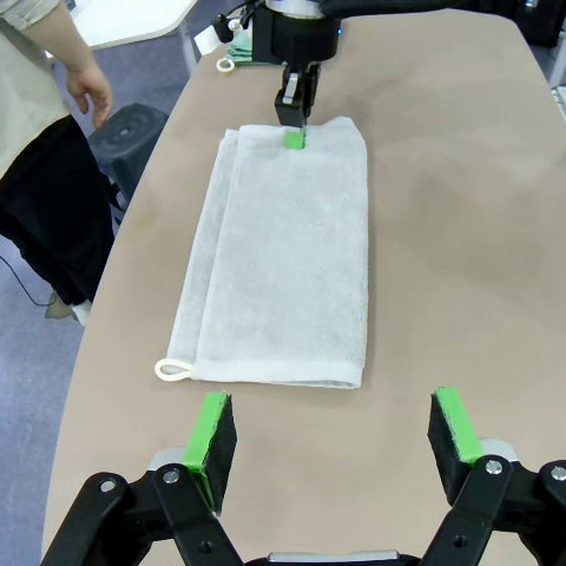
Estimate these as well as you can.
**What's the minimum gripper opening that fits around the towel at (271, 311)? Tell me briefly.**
The towel at (271, 311) measures 18.8 centimeters across.

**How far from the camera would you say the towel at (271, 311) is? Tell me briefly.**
In this image, the depth of the towel at (271, 311) is roughly 40.9 centimeters.

